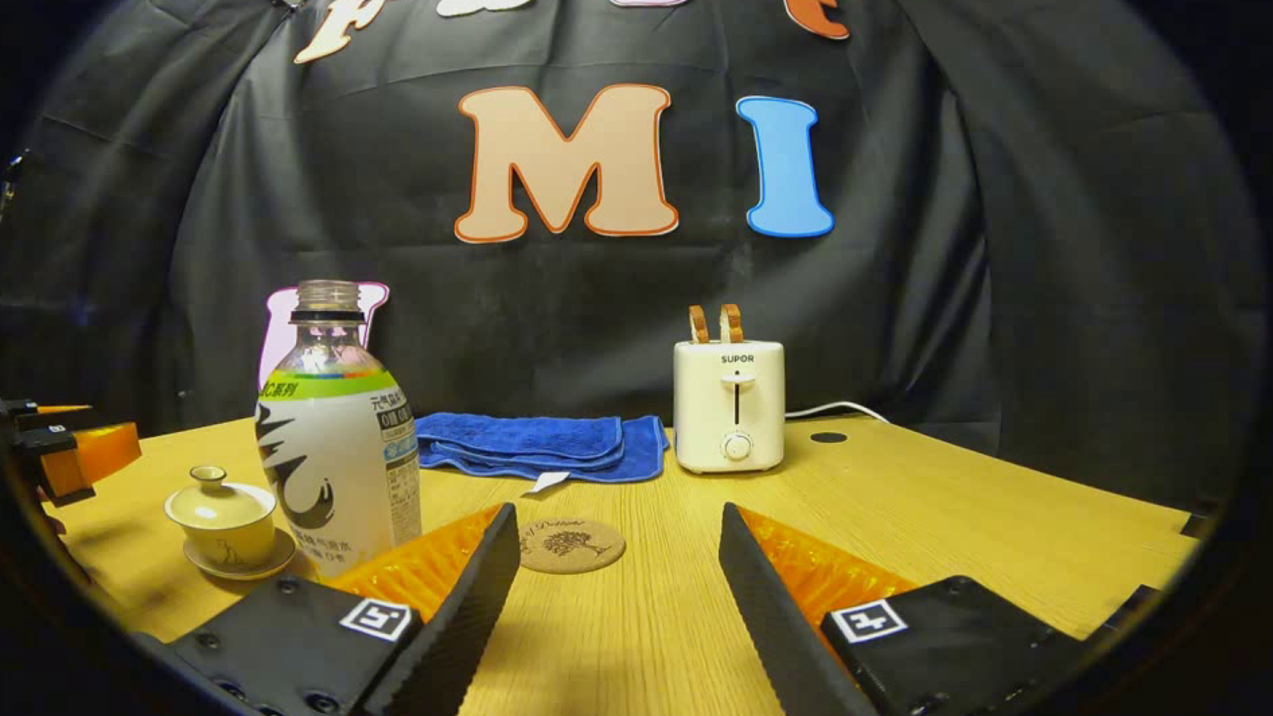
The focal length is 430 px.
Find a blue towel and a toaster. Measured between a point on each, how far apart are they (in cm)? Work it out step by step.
Blue towel: at (532, 443), depth ≈ 56.9 cm
Toaster: at (728, 403), depth ≈ 52.0 cm
Offset across the image ≈ 27.0 cm
Depth offset = 56.9 - 52.0 = 4.9 cm
Straight-line distance = sqrt(offset across the image^2 + depth offset^2) = sqrt(27.0^2 + 4.9^2) = 27.4 cm
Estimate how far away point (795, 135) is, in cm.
77.8
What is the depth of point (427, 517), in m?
0.353
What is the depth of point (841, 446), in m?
0.601
